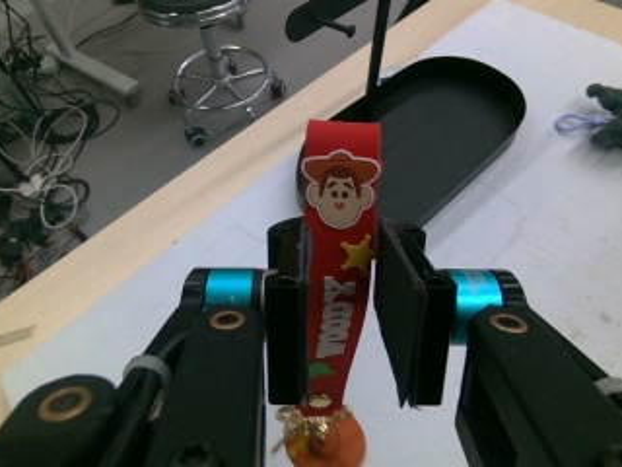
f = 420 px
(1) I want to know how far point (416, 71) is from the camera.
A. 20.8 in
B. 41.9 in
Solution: A
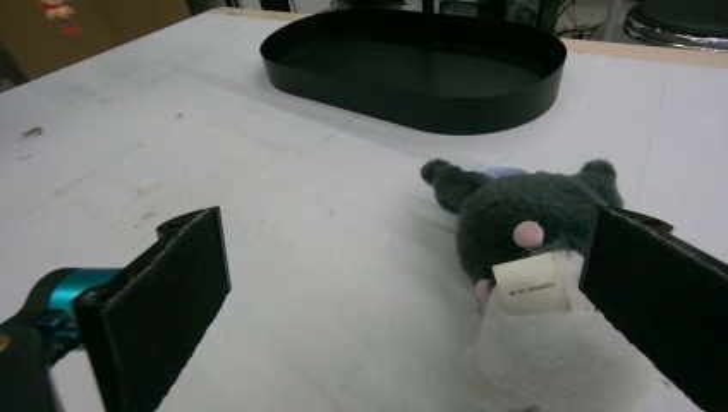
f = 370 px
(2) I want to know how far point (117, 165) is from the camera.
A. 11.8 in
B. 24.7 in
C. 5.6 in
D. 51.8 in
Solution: A
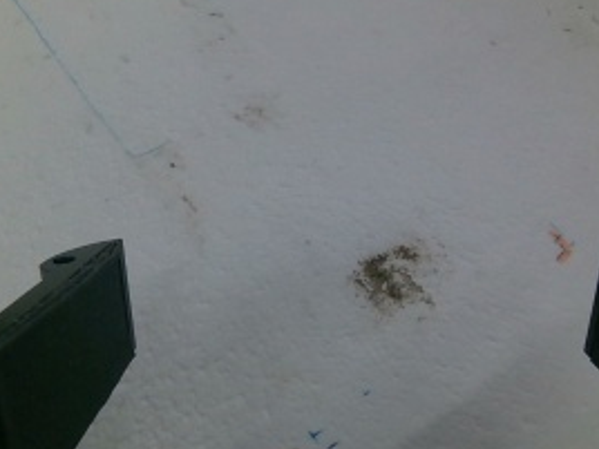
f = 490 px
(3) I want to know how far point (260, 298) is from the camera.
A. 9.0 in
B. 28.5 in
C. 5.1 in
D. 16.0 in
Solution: C
